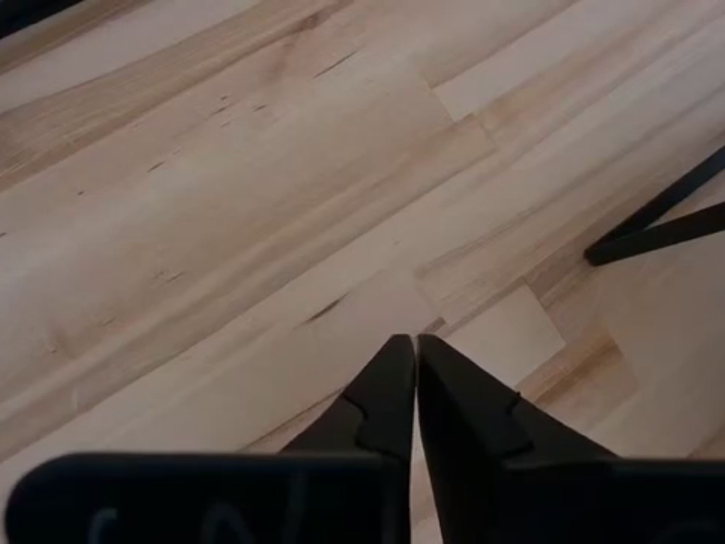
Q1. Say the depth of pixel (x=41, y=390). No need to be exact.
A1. 23 centimetres

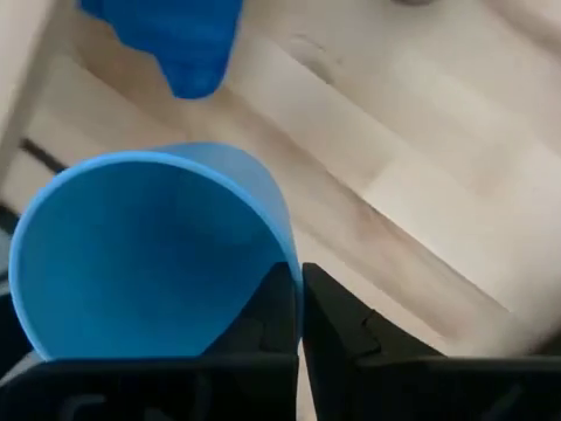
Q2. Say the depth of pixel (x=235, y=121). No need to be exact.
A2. 26 centimetres

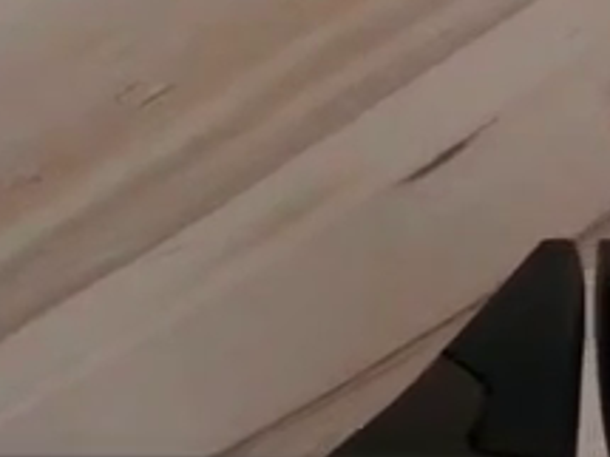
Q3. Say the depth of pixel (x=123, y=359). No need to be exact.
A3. 25 centimetres

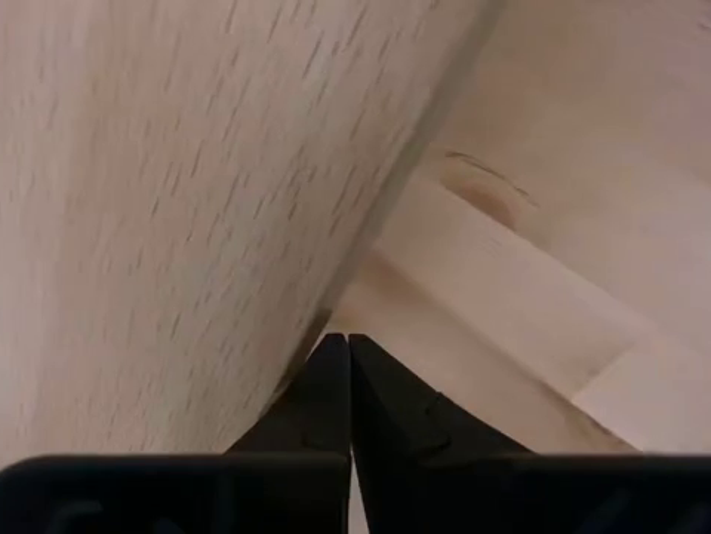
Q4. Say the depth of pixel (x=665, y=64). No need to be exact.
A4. 16 centimetres

